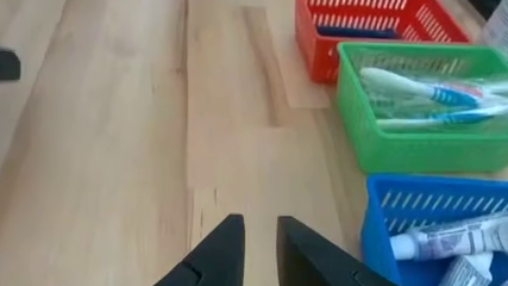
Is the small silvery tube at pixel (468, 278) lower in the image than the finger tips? Yes.
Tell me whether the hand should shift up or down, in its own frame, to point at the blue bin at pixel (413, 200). Down.
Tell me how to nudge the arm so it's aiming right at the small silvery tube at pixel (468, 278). 13.3 cm to the right, 9.1 cm down.
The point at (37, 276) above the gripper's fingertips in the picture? No.
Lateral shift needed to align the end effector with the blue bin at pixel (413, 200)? 10.7 cm to the right.
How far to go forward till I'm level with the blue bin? Roughly 12.9 cm.
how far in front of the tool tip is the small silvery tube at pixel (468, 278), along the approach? Roughly 9.8 cm.
